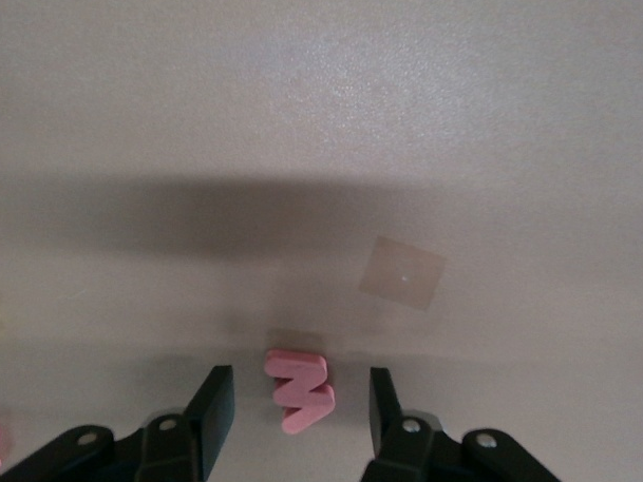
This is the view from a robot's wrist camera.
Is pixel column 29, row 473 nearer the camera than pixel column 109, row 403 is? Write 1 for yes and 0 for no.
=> 1
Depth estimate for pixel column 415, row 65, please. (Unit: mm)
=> Along the camera's viewing axis, pixel column 415, row 65 is 148 mm out.
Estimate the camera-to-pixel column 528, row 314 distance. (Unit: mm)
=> The camera sees pixel column 528, row 314 at a depth of 167 mm.
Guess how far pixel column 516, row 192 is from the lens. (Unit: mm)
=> The camera sees pixel column 516, row 192 at a depth of 157 mm.
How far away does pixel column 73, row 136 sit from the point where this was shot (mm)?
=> The z-distance from the camera to pixel column 73, row 136 is 155 mm.
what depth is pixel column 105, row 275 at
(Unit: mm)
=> In camera coordinates, pixel column 105, row 275 has a depth of 166 mm.
